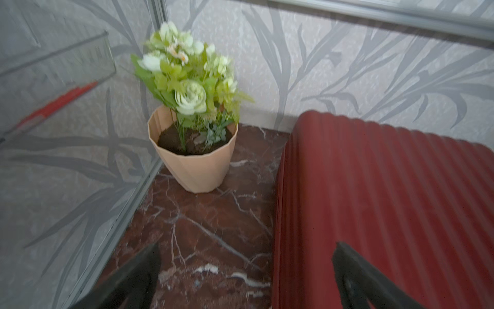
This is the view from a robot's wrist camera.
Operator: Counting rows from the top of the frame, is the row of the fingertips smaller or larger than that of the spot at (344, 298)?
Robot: smaller
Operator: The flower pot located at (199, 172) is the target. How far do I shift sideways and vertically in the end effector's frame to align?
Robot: 4.0 inches left, 4.6 inches down
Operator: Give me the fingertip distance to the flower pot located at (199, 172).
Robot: roughly 11.8 inches
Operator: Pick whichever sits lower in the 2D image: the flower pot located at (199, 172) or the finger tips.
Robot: the finger tips
